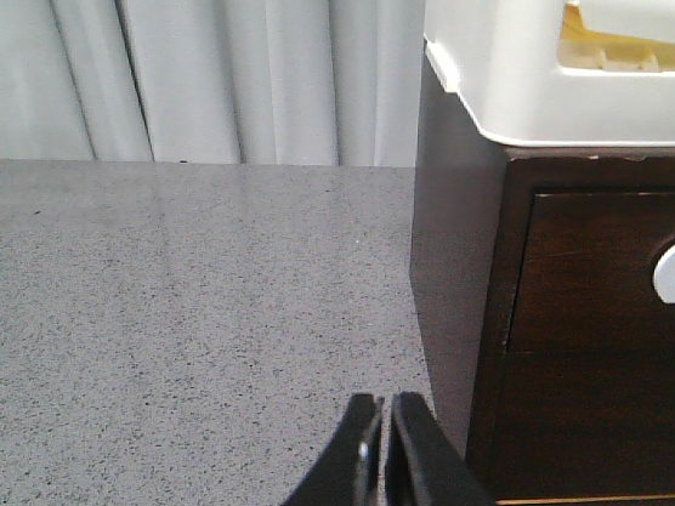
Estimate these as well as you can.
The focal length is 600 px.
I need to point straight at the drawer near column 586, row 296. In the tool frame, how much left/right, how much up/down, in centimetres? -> right: 8.6 cm, then down: 2.9 cm
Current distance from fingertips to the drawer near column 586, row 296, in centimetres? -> 16.3 cm
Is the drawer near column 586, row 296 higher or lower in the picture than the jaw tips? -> higher
